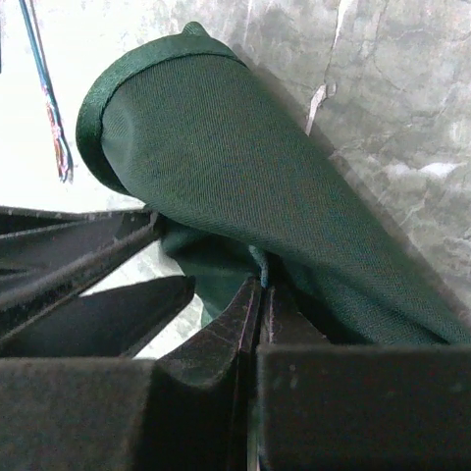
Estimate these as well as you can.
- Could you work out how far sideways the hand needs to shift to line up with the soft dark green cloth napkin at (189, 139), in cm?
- That's 2.2 centimeters to the left.
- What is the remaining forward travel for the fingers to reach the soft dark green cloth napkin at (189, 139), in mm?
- About 18 millimeters along the axis.
